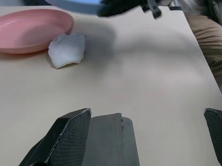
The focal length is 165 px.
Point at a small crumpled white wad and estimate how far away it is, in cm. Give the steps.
Pixel: (67, 49)
Endpoints: (48, 51), (84, 51)
Apparent span = 84 - 48 = 36 px
Actual span ~ 6.8 cm
Depth = focal length * actual span / apparent span = 165 * 6.8 / 36 = 31.2 cm
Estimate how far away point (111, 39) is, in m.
0.373
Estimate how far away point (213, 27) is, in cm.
80.9
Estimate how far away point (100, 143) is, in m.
0.161
